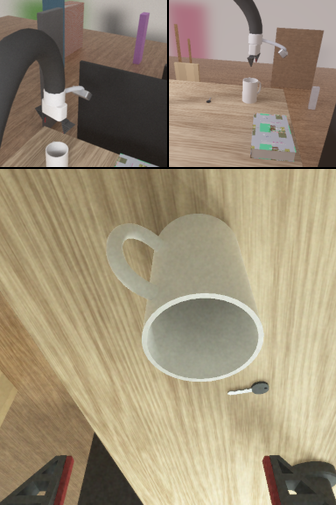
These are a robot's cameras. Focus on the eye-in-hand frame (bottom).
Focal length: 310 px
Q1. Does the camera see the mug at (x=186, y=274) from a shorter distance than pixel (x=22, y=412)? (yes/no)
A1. Yes.

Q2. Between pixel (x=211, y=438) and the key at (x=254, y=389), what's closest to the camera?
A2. The key at (x=254, y=389) is the nearer one.

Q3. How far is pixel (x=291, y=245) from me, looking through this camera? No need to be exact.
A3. Approximately 25 centimetres.

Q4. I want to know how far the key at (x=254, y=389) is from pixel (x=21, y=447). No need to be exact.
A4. Best guess: 232 centimetres.

